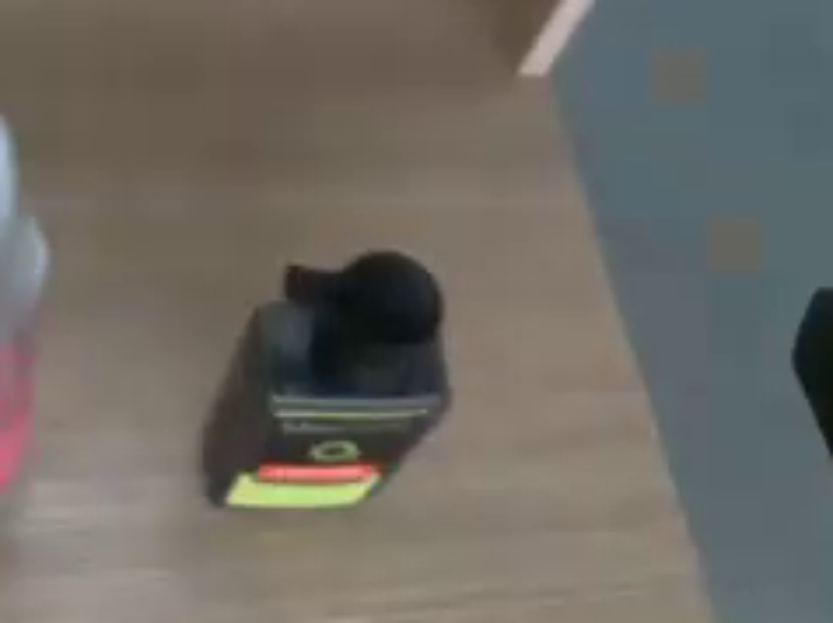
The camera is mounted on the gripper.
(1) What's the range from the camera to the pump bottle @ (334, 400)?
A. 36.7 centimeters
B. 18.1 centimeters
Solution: A
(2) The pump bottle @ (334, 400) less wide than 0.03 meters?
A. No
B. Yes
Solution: A
